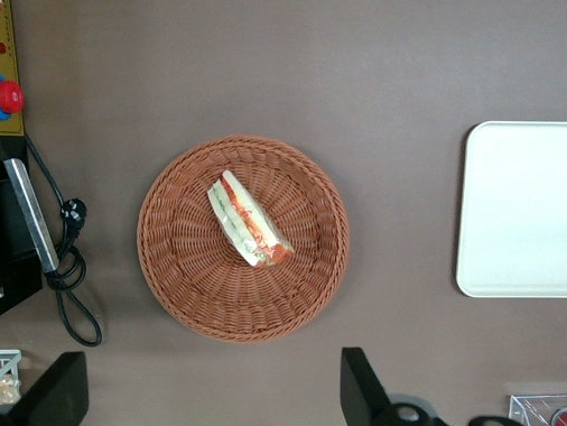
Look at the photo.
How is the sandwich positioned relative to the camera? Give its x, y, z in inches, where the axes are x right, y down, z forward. (-1.1, 0.6, 21.6)
